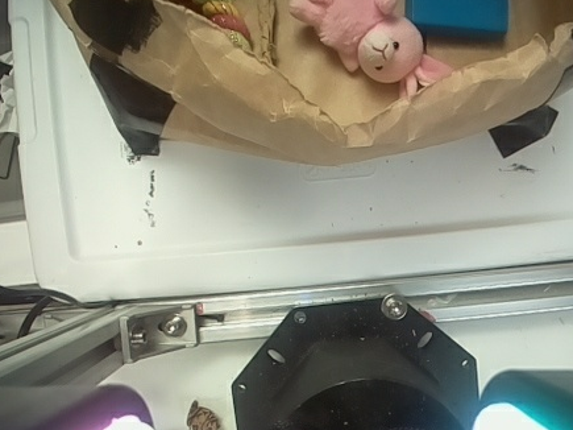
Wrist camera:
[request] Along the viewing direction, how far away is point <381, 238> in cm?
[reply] 27.1cm
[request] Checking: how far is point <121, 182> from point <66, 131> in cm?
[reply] 5.2cm
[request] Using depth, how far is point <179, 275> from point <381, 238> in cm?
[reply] 12.8cm
